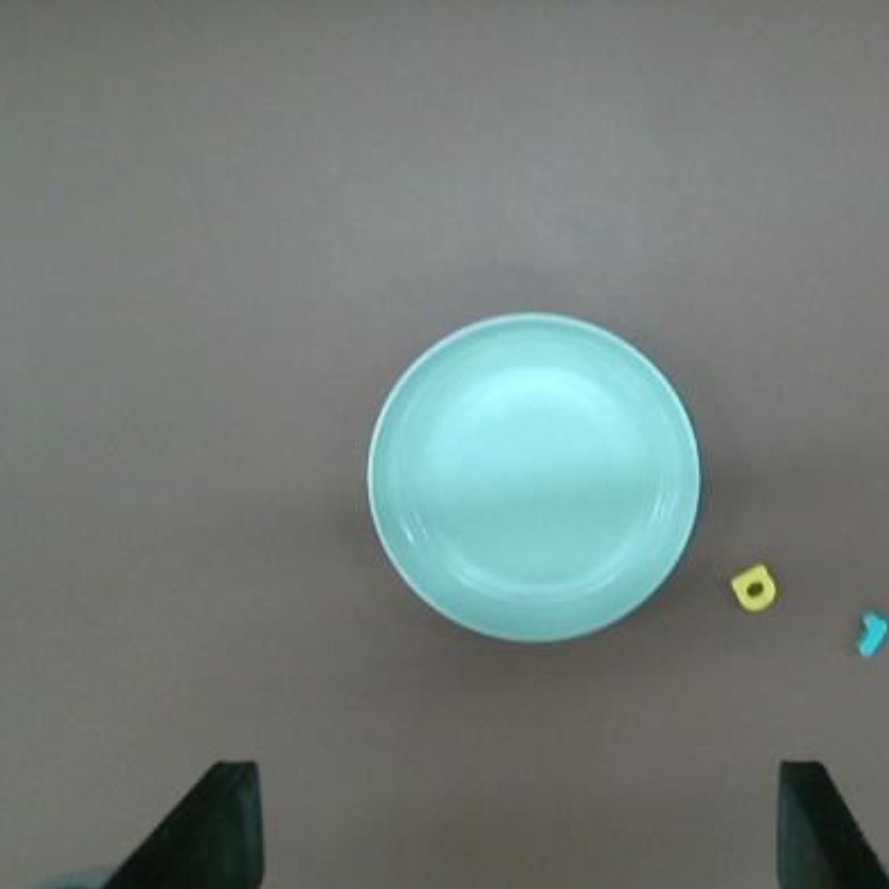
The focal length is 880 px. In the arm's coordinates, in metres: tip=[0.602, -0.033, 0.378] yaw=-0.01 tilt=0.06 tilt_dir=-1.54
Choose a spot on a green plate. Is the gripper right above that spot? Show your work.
Green plate: at (532, 451)
Going straight down, the gripper lands at: (559, 455)
Gap right in the picture: about -0.016 m
Gap up in the picture: about 0.003 m
Picture right, in the arm's axes = (cos(yaw), sin(yaw)) = (cos(-0.01), sin(-0.01)) = (1.000, -0.010)
Picture up, in the arm's axes = (-sin(yaw), cos(yaw)) = (0.010, 1.000)
Move = gap right * picture right + gap up * picture up = -0.016 * (1.000, -0.010) + 0.003 * (0.010, 1.000) = (-0.016, 0.003) m
Target = tip + move = (0.602, -0.033) + (-0.016, 0.003) = (0.586, -0.030) m
Distance to move = sqrt((-0.016)^2 + 0.003^2) = 0.016 m
Lined up (within 0.02 m)? 0.016 < 0.02, so yes
